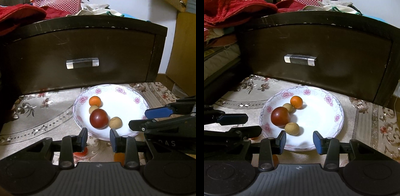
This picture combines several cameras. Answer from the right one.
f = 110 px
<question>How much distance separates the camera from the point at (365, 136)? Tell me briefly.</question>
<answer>Close to 20.2 centimeters.</answer>
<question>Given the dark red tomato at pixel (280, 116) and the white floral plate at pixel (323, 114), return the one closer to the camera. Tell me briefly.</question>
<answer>The dark red tomato is closer to the camera.</answer>
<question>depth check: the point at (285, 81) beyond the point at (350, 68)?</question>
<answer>Yes</answer>
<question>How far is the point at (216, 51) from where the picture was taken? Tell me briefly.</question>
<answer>29.2 centimeters.</answer>
